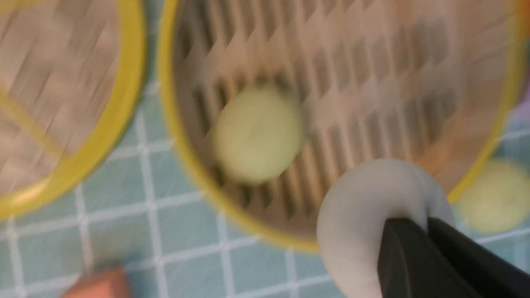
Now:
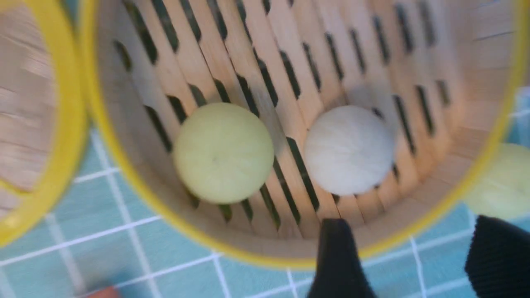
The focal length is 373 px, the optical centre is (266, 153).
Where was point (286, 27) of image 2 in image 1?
[323, 29]
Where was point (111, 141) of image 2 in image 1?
[164, 104]
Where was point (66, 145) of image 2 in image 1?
[110, 113]
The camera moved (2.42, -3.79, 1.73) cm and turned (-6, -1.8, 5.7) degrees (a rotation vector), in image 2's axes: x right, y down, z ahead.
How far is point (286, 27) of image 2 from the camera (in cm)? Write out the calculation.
Same point in image 1: (323, 29)
Lens distortion: small
Corrected for the turn = (323, 29) rotated by (6, 1.8, -5.7) degrees = (323, -23)
Parallax in y = -23 − 27 = -50 px
Pixels from centre = -23 − 153 = -176 px
Depth = (focal length × move down − pixels from centre × move ahead) / parallax = (373 × (-3.79) − (-176) × 1.73) / (-50) = (-1413.67 − (-304.48)) / (-50) = -1109.19 / (-50) = 22.2 cm
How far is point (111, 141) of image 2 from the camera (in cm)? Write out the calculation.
Same point in image 1: (164, 104)
Lens distortion: small
Corrected for the turn = (164, 104) rotated by (6, 1.8, -5.7) degrees = (168, 74)
Parallax in y = 74 − 141 = -67 px
Pixels from centre = 74 − 153 = -79 px
Depth = (focal length × move down − pixels from centre × move ahead) / parallax = (373 × (-3.79) − (-79) × 1.73) / (-67) = (-1413.67 − (-136.67)) / (-67) = -1277 / (-67) = 19.1 cm
